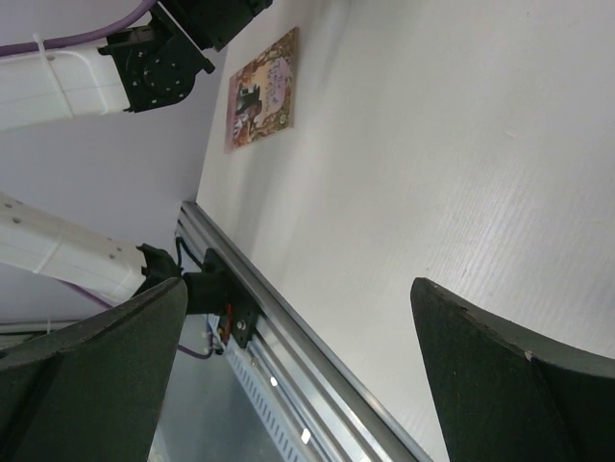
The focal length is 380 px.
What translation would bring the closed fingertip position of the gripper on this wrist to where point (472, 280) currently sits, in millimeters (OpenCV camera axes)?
(119, 12, 113)

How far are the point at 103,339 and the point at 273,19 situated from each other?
0.55m

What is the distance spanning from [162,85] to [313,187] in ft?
0.60

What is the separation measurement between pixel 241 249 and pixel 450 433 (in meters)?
0.48

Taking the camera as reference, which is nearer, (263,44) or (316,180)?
(316,180)

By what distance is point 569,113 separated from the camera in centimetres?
21.9

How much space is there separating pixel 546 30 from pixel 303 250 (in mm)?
292

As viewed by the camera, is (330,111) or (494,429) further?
(330,111)

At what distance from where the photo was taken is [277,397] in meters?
0.45

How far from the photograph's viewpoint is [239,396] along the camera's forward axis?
530mm

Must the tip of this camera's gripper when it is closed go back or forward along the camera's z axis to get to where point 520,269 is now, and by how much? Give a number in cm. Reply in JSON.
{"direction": "forward", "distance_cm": 8.7}

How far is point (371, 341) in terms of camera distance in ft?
1.11

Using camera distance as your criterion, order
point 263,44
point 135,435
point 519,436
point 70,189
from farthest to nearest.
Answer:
point 70,189 > point 263,44 > point 135,435 > point 519,436

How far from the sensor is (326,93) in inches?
16.32

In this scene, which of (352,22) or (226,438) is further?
(226,438)

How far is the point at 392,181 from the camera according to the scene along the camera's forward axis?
0.33m

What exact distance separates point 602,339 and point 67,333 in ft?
0.80

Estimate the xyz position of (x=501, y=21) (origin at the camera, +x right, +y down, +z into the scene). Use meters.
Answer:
(0.134, -0.146, 0.257)

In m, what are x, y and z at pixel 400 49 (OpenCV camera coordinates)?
(0.082, -0.163, 0.330)

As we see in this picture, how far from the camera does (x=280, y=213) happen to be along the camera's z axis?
0.48 m

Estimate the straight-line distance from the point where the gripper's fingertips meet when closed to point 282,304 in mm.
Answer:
320

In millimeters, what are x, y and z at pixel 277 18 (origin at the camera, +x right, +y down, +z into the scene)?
(-42, -299, 520)

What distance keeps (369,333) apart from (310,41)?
34.0cm

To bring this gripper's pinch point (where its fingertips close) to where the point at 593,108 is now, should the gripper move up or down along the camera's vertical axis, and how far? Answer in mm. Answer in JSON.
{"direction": "up", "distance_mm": 91}

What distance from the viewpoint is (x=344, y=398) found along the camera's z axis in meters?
0.36

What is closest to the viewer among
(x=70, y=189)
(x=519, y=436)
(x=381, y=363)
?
(x=519, y=436)

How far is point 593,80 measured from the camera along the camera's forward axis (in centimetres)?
21.0
